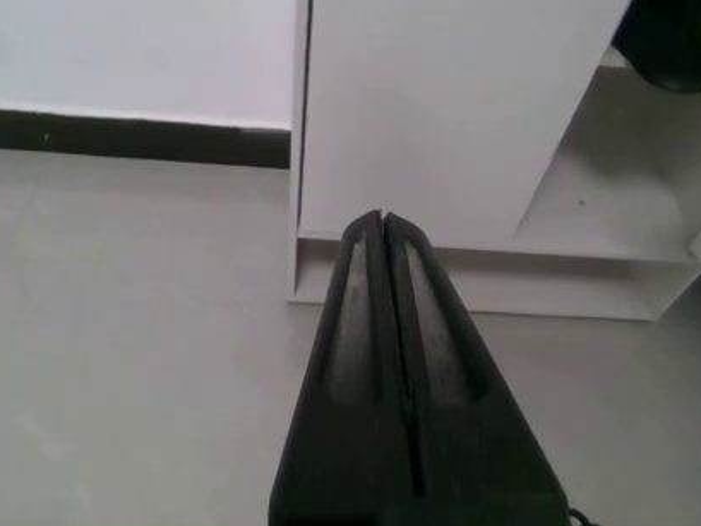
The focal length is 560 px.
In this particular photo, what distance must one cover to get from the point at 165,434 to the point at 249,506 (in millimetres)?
132

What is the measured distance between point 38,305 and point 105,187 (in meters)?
0.221

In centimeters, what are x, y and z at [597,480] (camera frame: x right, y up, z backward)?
(30.4, -26.9, -69.6)

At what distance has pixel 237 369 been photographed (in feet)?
2.367

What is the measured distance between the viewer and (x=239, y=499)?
0.625 m

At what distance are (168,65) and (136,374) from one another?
0.444m

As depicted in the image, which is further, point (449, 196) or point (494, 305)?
point (494, 305)

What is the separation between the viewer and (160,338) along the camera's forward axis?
0.732 m

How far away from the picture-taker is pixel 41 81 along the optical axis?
0.820 metres

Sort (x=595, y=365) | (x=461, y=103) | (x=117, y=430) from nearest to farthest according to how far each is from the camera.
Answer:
(x=461, y=103)
(x=117, y=430)
(x=595, y=365)

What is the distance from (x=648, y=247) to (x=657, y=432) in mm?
246

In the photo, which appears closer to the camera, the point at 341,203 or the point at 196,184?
the point at 341,203

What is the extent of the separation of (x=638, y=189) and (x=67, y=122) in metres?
0.858

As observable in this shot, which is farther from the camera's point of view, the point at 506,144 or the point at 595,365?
the point at 595,365

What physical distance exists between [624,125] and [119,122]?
0.783 metres

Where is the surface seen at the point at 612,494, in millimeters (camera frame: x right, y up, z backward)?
(319, -282, -686)

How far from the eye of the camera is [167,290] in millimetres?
777

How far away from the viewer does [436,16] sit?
47.5 centimetres

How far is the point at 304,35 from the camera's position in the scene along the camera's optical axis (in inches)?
18.44

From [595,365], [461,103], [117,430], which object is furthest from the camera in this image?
[595,365]

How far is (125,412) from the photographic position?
0.668 meters

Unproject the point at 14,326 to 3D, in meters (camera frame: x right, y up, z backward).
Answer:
(-0.440, -0.083, -0.717)

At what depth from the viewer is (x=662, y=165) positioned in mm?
808
